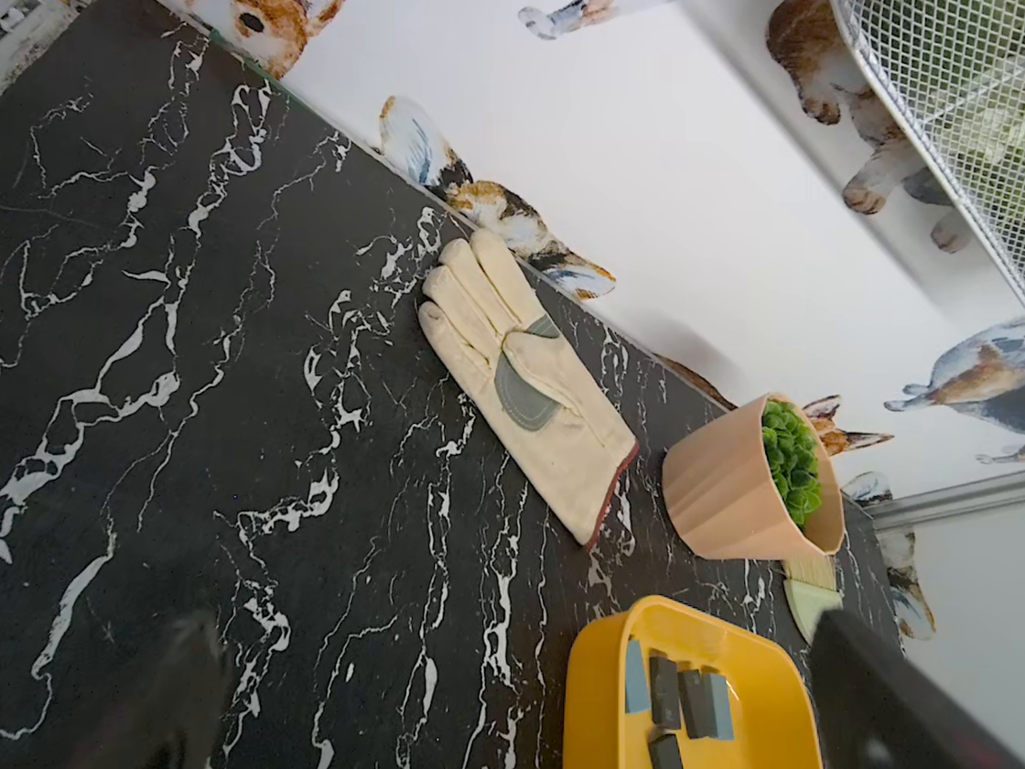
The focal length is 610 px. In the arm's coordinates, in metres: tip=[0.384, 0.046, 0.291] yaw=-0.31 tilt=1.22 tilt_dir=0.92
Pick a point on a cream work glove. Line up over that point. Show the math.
Cream work glove: at (514, 364)
Going straight down, the gripper lands at: (87, 720)
Error right in the picture ≈ 0.223 m
Error up in the picture ≈ 0.238 m
Picture right, in the arm's axes = (cos(yaw), sin(yaw)) = (cos(-0.31), sin(-0.31)) = (0.952, -0.305)
Picture up, in the arm's axes = (-sin(yaw), cos(yaw)) = (0.305, 0.952)
Move = error right · picture right + error up · picture up = 0.223 · (0.952, -0.305) + 0.238 · (0.305, 0.952) = (0.285, 0.159) m
Target = tip + move = (0.384, 0.046) + (0.285, 0.159) = (0.669, 0.205) m
Length of the move = √(0.285² + 0.159²) = 0.326 m
Lined up already (within 0.02 m)? 0.326 ≥ 0.02, so no
